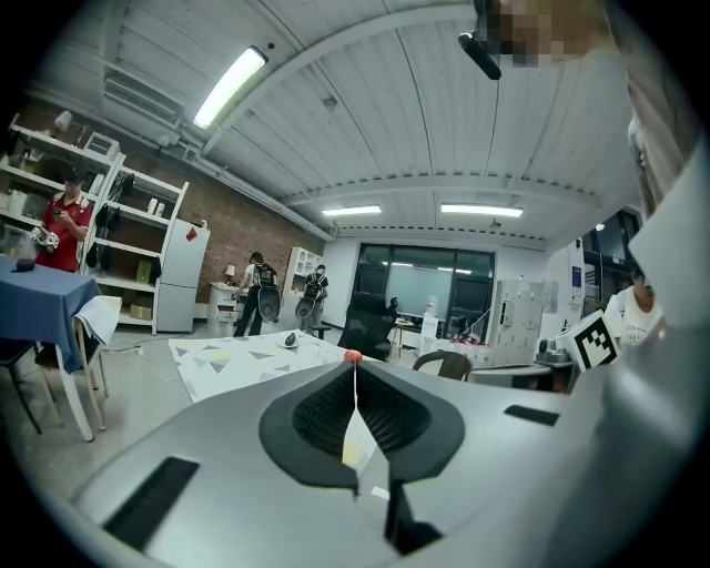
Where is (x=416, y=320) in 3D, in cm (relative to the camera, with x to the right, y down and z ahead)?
(156.9, 98.4, 395.8)

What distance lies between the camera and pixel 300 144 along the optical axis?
6.243ft

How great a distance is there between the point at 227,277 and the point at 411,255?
425.2 cm

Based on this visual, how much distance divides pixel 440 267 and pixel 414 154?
9.449ft

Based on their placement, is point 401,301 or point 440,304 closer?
point 440,304

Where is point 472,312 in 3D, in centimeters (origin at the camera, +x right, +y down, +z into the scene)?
(283.0, 76.0, 348.3)

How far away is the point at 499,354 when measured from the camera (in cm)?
247.0

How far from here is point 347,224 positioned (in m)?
4.53

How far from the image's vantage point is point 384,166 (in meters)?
2.15

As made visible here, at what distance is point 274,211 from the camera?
135.85 inches

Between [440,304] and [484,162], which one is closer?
[484,162]

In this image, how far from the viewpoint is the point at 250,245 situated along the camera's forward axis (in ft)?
10.10

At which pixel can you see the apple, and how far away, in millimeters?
[351,356], 641 millimeters

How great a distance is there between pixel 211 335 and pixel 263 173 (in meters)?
2.94

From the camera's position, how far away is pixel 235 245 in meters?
2.81

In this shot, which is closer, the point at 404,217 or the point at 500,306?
the point at 500,306

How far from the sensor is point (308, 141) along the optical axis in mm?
1834

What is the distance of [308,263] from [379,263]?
191.9 centimetres
